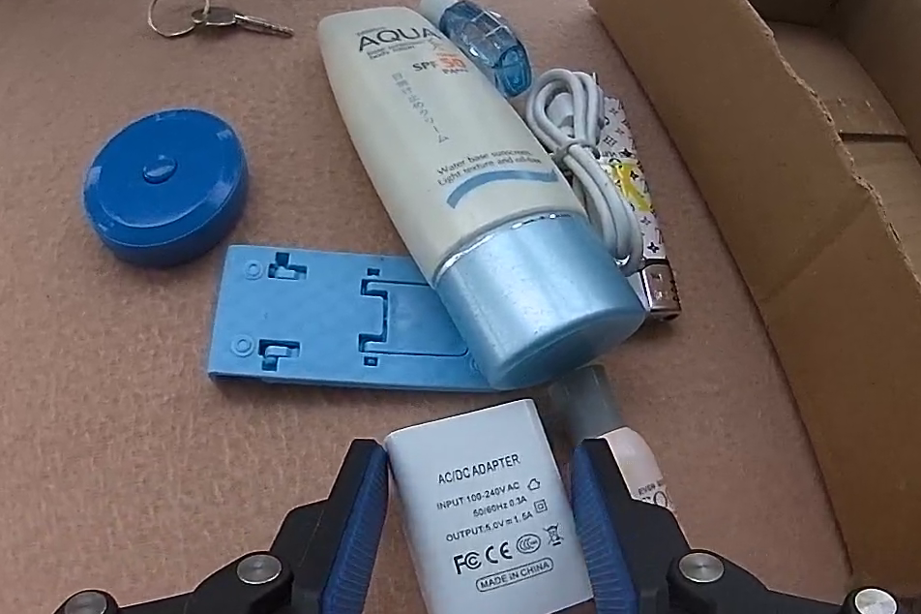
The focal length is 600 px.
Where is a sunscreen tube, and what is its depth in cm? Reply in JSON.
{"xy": [493, 228], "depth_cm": 13.0}
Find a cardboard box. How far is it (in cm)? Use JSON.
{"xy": [880, 127], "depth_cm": 22.7}
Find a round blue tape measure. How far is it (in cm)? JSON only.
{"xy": [165, 188], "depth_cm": 14.1}
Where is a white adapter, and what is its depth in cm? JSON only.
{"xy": [478, 480], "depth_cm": 11.4}
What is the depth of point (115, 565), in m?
0.11
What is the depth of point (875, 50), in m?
0.24
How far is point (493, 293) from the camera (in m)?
0.13
